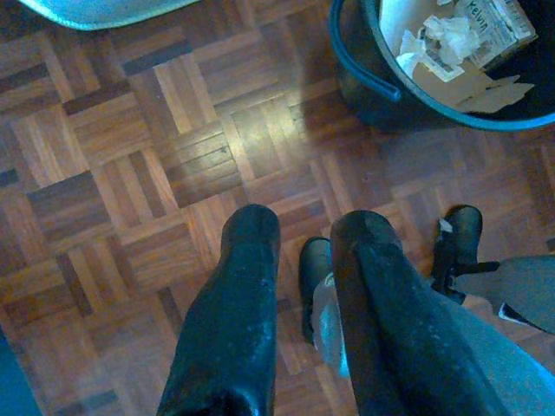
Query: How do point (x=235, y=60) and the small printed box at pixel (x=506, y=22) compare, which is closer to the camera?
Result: the small printed box at pixel (x=506, y=22)
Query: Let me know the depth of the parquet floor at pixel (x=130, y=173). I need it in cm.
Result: about 60.8 centimetres
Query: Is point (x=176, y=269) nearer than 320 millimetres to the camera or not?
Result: no
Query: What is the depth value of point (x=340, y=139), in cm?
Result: about 61.4 centimetres
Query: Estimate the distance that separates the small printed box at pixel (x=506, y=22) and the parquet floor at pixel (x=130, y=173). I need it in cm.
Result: about 60.5 centimetres
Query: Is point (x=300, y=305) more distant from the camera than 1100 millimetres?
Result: no
